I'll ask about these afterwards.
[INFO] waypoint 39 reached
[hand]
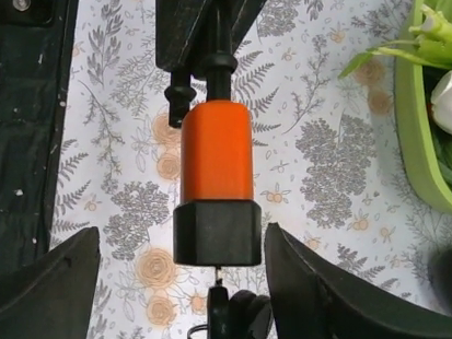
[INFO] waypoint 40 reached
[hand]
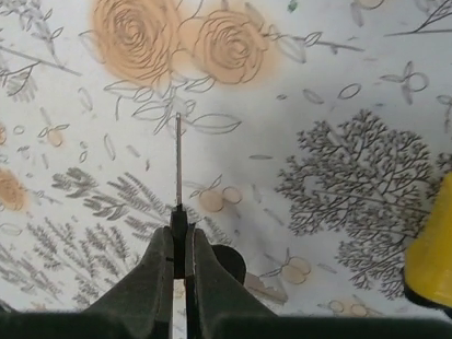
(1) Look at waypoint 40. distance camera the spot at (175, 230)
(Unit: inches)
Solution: about 5.4 inches
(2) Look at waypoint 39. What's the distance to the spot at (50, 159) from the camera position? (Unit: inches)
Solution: about 17.1 inches
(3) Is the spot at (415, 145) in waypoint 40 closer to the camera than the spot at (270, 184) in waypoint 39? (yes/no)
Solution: yes
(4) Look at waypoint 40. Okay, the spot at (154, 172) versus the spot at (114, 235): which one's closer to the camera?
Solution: the spot at (154, 172)
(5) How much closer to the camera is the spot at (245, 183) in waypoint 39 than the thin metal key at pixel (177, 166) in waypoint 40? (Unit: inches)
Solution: 3.1 inches
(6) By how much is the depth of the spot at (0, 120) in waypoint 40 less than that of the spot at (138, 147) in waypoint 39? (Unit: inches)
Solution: 8.9 inches
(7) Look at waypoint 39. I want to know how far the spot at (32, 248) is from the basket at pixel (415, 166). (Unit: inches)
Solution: about 15.4 inches
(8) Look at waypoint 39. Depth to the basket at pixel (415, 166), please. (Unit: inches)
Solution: about 17.6 inches
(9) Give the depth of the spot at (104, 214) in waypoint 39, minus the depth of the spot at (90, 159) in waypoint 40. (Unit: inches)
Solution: 8.7 inches
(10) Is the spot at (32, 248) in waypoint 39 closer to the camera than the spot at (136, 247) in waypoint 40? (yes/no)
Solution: no
